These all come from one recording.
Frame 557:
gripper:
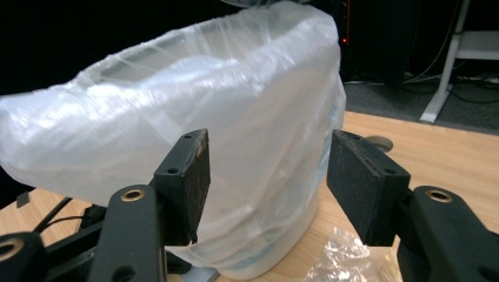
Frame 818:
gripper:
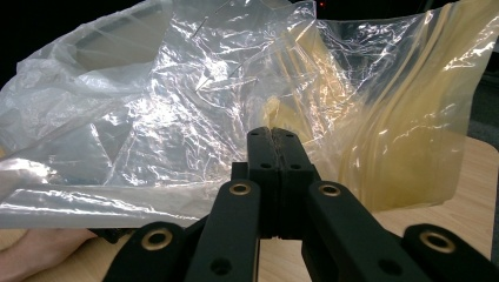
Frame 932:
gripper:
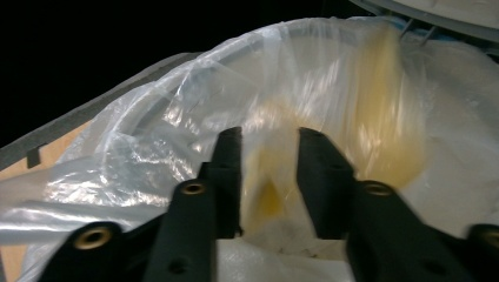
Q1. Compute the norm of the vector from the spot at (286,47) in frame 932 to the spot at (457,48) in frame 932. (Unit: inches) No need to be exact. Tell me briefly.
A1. Around 4 inches, point to point.

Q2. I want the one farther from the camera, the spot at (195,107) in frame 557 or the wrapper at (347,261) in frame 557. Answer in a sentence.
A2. That would be the wrapper at (347,261) in frame 557.

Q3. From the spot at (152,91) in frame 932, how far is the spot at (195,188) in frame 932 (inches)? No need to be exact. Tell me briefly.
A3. Roughly 4 inches in a straight line.

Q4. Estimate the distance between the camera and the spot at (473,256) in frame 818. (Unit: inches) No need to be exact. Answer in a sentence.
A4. It's 2 inches away.

